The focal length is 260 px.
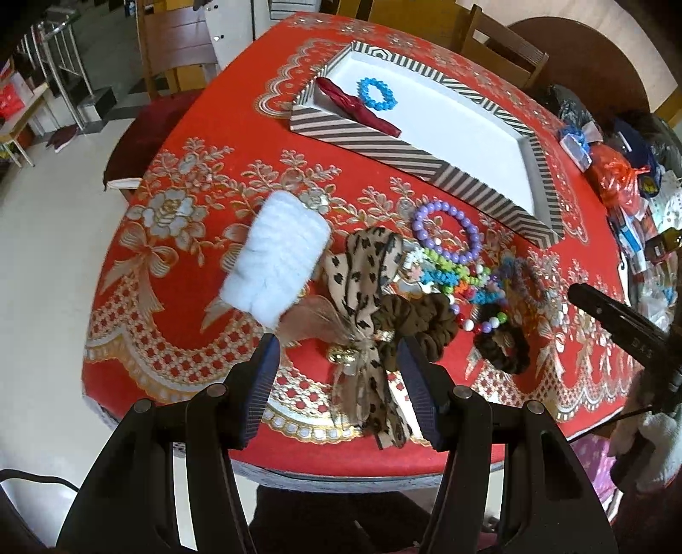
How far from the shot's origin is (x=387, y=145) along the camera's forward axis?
21.2 cm

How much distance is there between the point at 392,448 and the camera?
0.161m

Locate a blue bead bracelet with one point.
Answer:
[377,94]

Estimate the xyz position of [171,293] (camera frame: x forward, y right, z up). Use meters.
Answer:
(0.164, -0.120, -0.011)

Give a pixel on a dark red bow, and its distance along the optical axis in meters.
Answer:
[358, 109], 0.223 meters

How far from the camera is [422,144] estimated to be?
0.258 meters

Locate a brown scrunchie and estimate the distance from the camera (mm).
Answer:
(416, 324), 173 mm

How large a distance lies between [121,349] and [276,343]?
140 millimetres

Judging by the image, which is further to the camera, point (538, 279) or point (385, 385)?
point (538, 279)

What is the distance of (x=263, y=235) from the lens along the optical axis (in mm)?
149

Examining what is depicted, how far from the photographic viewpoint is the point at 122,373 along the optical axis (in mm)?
137

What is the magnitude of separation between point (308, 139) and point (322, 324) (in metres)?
0.178

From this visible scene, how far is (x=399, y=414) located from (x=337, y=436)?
0.046 m

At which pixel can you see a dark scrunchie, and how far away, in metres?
(503, 347), 0.203 metres

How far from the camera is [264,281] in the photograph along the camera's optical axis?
149 millimetres

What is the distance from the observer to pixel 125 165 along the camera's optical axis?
0.508 m

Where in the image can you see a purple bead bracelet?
[448, 232]

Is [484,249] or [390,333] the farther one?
[484,249]

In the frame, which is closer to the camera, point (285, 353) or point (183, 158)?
point (285, 353)

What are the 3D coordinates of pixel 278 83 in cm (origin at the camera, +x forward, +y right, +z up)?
(25.5, -7.3, 24.2)

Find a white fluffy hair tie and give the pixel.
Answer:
[277,260]

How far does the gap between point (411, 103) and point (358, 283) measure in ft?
0.926

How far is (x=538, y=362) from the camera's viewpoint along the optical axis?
20.8cm
